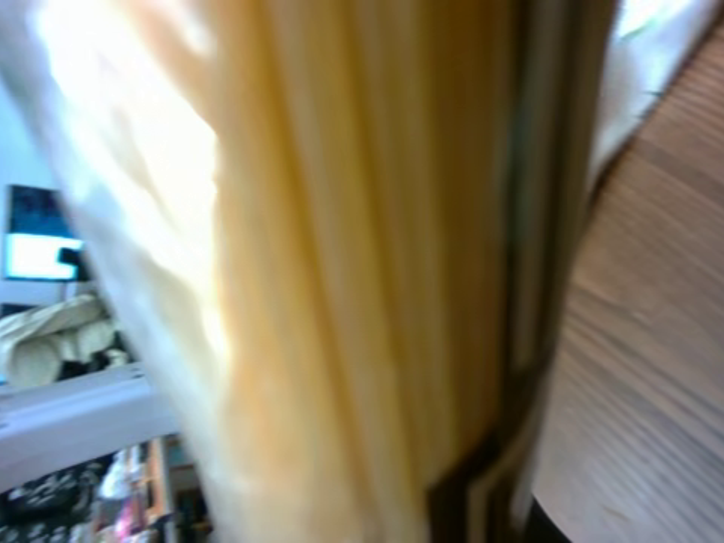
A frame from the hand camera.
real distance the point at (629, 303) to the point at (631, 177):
8.2 centimeters.
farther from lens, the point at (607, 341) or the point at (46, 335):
The point at (46, 335).
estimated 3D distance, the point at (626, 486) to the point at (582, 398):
5.7 centimeters.
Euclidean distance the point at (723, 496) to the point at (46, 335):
216.4 centimeters.
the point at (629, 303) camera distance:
29.3 centimeters.
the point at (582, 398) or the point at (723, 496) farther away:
The point at (582, 398).
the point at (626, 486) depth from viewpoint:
28.4 centimeters.
